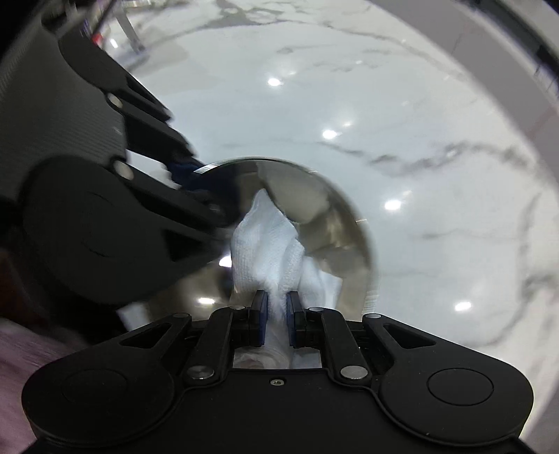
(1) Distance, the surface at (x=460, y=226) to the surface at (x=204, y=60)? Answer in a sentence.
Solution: The vector from the surface at (x=460, y=226) to the surface at (x=204, y=60) has a length of 0.258 metres.
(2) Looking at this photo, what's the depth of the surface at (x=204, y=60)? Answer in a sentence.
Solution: By my estimate, the surface at (x=204, y=60) is 0.193 metres from the camera.
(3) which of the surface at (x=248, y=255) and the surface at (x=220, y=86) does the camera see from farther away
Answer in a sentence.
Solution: Ranking the surface at (x=248, y=255) and the surface at (x=220, y=86) by depth, the farther comes out as the surface at (x=220, y=86).
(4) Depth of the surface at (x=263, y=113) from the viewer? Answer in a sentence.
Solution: The photo places the surface at (x=263, y=113) at a depth of 0.179 metres.
